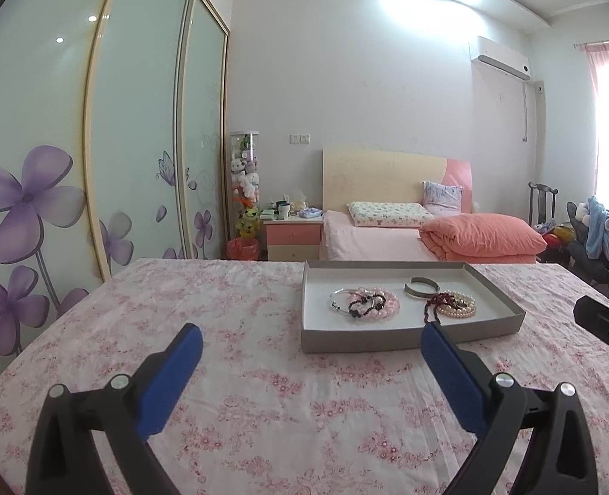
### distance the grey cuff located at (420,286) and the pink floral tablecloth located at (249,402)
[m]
0.3

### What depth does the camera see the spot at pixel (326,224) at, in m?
2.0

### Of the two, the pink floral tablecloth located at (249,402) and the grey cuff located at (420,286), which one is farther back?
grey cuff

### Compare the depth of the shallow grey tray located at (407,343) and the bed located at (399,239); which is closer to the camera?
shallow grey tray

